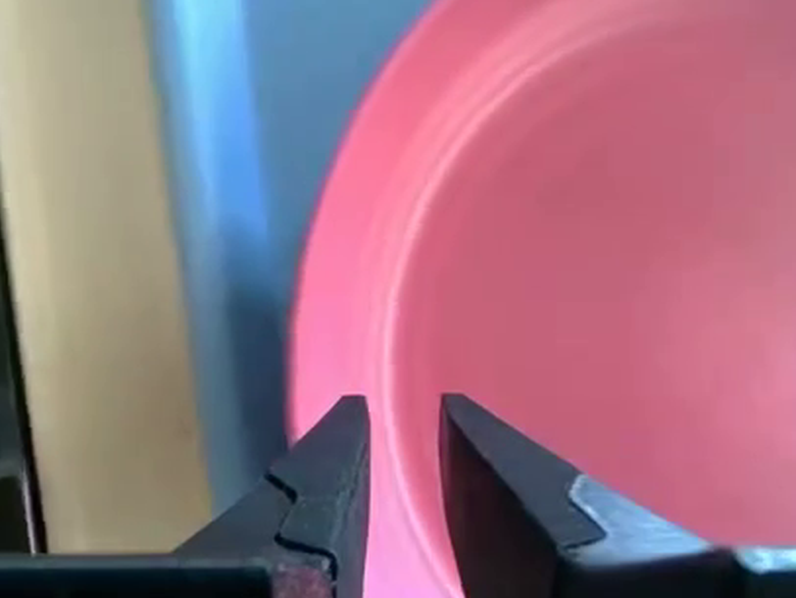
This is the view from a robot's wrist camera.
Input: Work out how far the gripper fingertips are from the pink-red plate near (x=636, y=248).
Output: ~10.1 cm
